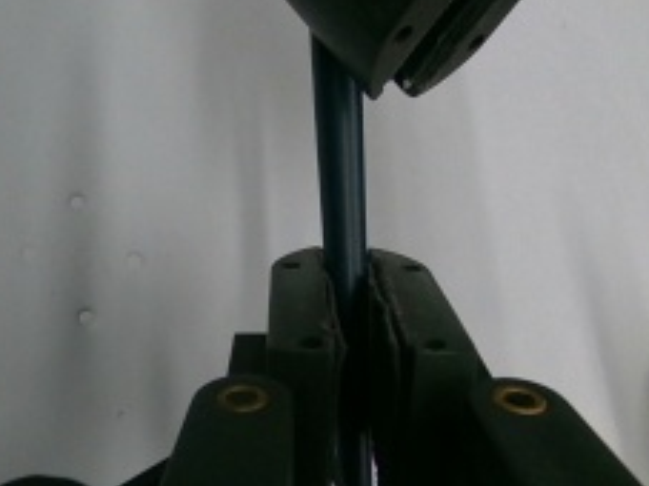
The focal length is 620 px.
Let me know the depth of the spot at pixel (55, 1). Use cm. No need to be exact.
13 centimeters, roughly.
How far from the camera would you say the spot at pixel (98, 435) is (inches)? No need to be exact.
It's about 4 inches away.
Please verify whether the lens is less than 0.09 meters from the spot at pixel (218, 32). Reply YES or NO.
NO
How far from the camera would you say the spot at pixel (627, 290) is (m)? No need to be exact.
Approximately 0.26 meters.
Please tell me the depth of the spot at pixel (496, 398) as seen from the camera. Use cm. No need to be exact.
It's 7 centimeters away.
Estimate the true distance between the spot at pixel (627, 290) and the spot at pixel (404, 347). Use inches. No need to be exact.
Around 8 inches.
